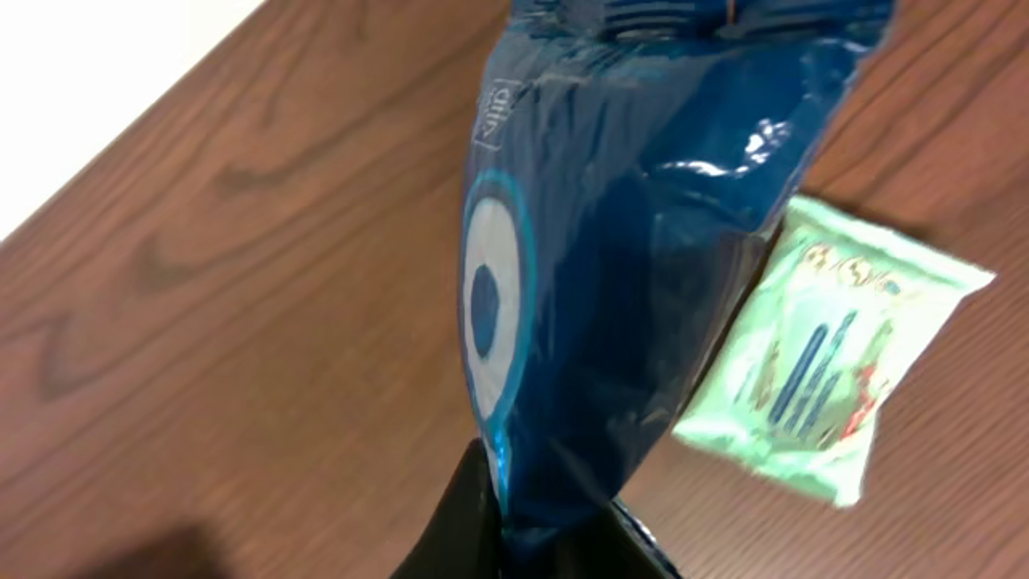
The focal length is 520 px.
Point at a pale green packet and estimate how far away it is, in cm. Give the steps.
Location: (852, 303)
Endpoints: (770, 476), (894, 233)
Apparent span = √((894 - 770)² + (476 - 233)²) = 273 px
Actual span ≈ 12.3 cm
Depth = focal length · actual span / apparent span = 520 · 12.3 / 273 = 23.4 cm
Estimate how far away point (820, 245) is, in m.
0.238
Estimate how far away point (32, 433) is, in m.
0.314
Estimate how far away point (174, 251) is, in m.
0.308
